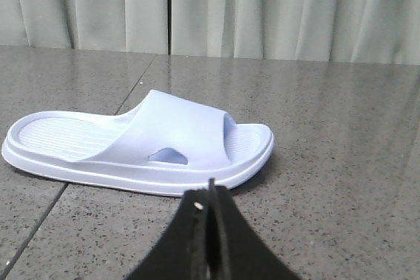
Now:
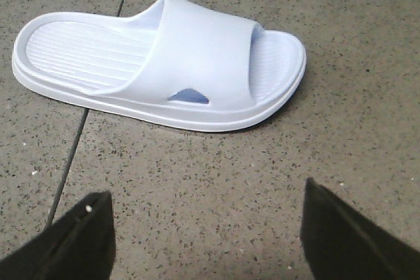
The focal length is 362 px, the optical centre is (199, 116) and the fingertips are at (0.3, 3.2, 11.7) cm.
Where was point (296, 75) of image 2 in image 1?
[267, 145]
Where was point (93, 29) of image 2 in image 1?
[84, 124]
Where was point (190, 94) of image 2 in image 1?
[169, 155]
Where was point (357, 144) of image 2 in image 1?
[336, 206]
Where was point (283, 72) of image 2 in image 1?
[255, 146]
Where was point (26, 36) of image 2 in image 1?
[21, 125]
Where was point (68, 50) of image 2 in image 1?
[57, 137]
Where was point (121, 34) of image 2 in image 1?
[109, 128]
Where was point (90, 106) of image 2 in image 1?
[70, 178]
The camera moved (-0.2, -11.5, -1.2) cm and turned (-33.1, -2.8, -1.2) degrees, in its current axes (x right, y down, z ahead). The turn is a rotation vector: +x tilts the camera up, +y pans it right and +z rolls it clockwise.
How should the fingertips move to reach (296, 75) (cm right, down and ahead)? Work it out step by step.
Same point in image 1: (267, 145)
Lens distortion: small
With the camera's turn undone = (267, 145) rotated by (33.1, 2.8, 1.2) degrees = (298, -80)
Disparity in y = -80 - 75 = -155 px
Pixels from centre = -80 - 116 = -196 px
Depth = (focal length * move down - pixels from centre * move ahead) / disparity = (362 * (-11.5) - (-196) * (-1.2)) / (-155) = (-4163 - 235.2) / (-155) = -4398.2 / (-155) = 28.4 cm
Right of the camera = (x - centre x) * depth / focal length = (296 - 199) * 28.4 / 362 = 7.6 cm
Down from the camera = (y - centre y) * depth / focal length = (75 - 116) * 28.4 / 362 = -3.2 cm
From the fingertips = (right, down, depth) - fingertips = (7.6, -3.2, 28.4) - (0.3, 3.2, 11.7) = (7.3, -6.4, 16.7) cm
Between the fingers? no
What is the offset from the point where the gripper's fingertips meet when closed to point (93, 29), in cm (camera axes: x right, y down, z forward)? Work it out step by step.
Same point in image 1: (84, 124)
Lens distortion: small
With the camera's turn undone = (84, 124) rotated by (33.1, 2.8, 1.2) degrees = (88, -110)
Disparity in y = -110 - 29 = -139 px
Pixels from centre = -110 - 116 = -226 px
Depth = (focal length * move down - pixels from centre * move ahead) / disparity = (362 * (-11.5) - (-226) * (-1.2)) / (-139) = (-4163 - 271.2) / (-139) = -4434.2 / (-139) = 31.9 cm
Right of the camera ≈ -9.2 cm
Down from the camera ≈ -7.6 cm
From the fingertips = (right, down, depth) - fingertips = (-9.2, -7.6, 31.9) - (0.3, 3.2, 11.7) = (-9.5, -10.8, 20.2) cm
Between the fingers? no
